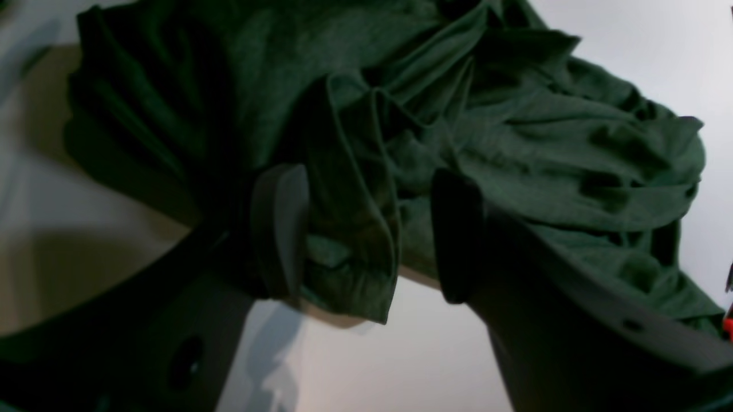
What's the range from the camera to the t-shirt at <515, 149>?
20.2 centimeters.

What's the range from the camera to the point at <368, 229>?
14.3 centimeters.

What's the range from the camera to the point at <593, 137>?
21.1 centimeters.

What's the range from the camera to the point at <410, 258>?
18.6 centimeters.

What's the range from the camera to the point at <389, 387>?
18.8 centimeters.

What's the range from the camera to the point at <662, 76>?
26.4 centimeters.

